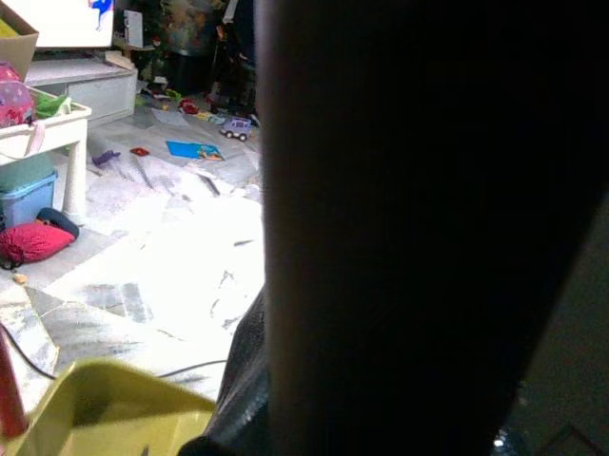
1. What's the distance to the spot at (178, 333) from the camera position, in centimetres? Tell me briefly.
Maybe 104.6 centimetres.
2. what is the distance from camera to the spot at (38, 149) minus the distance to the spot at (356, 332)
I need it in centimetres. Answer in a sentence.
My estimate is 94.5 centimetres.
3. Can you see whether the spot at (53, 222) or the spot at (192, 346) is farther from the camera? Answer in a sentence.
The spot at (53, 222) lies farther out.
4. What depth does the camera see the spot at (387, 165) at, in centimetres? Tell me briefly.
Roughly 6.3 centimetres.
